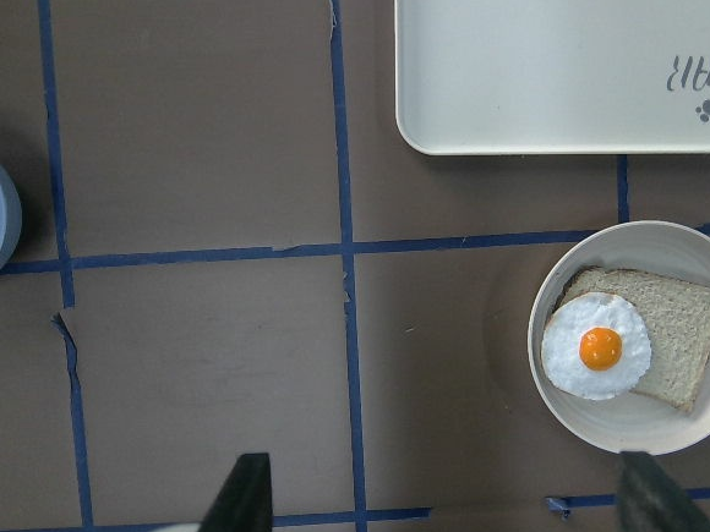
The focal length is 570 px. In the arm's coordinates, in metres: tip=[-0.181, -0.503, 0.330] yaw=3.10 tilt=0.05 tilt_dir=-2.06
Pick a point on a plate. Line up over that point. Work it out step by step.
Plate: at (632, 421)
Going straight down, the gripper lands at: (401, 306)
Gap right in the image ≈ 0.201 m
Gap up in the image ≈ -0.102 m
Image right, in the arm's axes = (cos(yaw), sin(yaw)) = (cos(3.10), sin(3.10)) = (-0.999, 0.042)
Image up, in the arm's axes = (-sin(yaw), cos(yaw)) = (-0.042, -0.999)
Move = gap right × image right + gap up × image up = 0.201 × (-0.999, 0.042) + (-0.102) × (-0.042, -0.999) = (-0.197, 0.110) m
New position = tip + move = (-0.181, -0.503) + (-0.197, 0.110) = (-0.378, -0.393) m
Distance to move = √((-0.197)² + 0.110²) = 0.226 m
Lined up before moving (within 0.02 m)? 0.226 ≥ 0.02, so no
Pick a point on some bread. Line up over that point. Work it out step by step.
Bread: at (681, 311)
Going straight down, the gripper lands at: (401, 306)
Gap right in the image ≈ 0.236 m
Gap up in the image ≈ -0.003 m
Image right, in the arm's axes = (cos(yaw), sin(yaw)) = (cos(3.10), sin(3.10)) = (-0.999, 0.042)
Image up, in the arm's axes = (-sin(yaw), cos(yaw)) = (-0.042, -0.999)
Move = gap right × image right + gap up × image up = 0.236 × (-0.999, 0.042) + (-0.003) × (-0.042, -0.999) = (-0.236, 0.013) m
New position = tip + move = (-0.181, -0.503) + (-0.236, 0.013) = (-0.417, -0.490) m
Distance to move = √((-0.236)² + 0.013²) = 0.236 m
Lined up before moving (within 0.02 m)? 0.236 ≥ 0.02, so no
